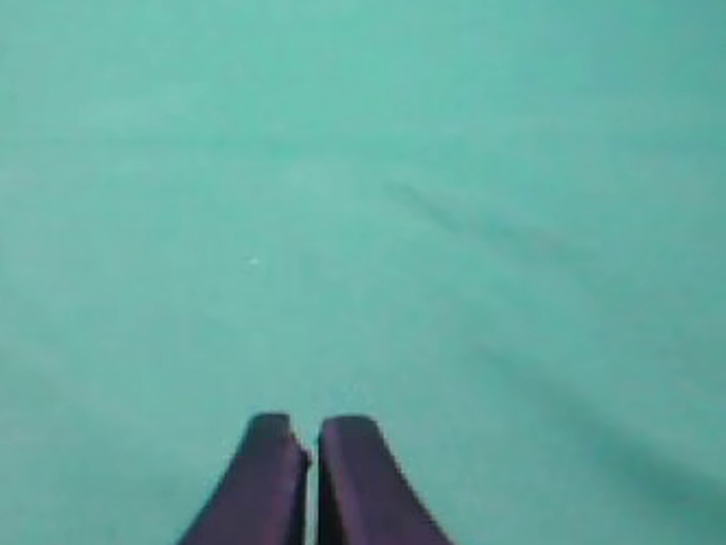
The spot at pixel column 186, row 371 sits 0.304 meters from the camera.
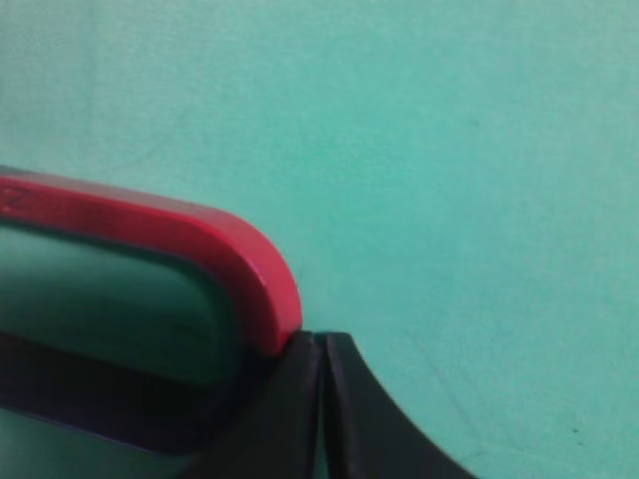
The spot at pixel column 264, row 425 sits 0.075 meters from the camera.
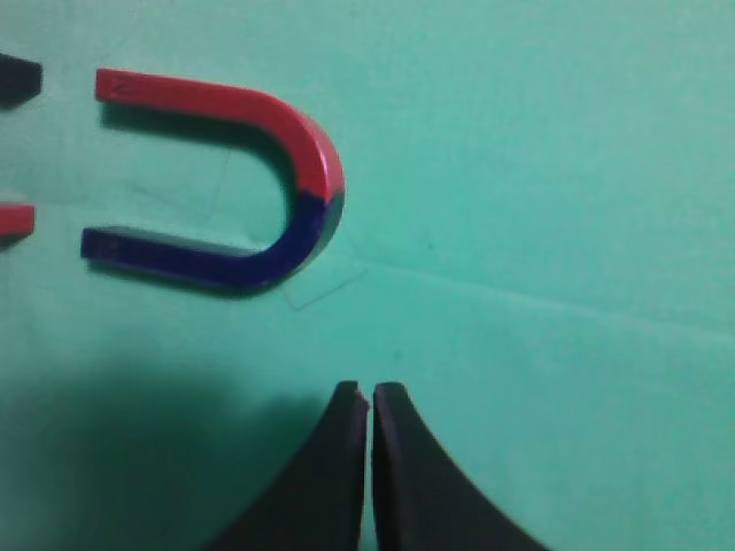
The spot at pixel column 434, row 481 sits 0.079 meters from the camera.
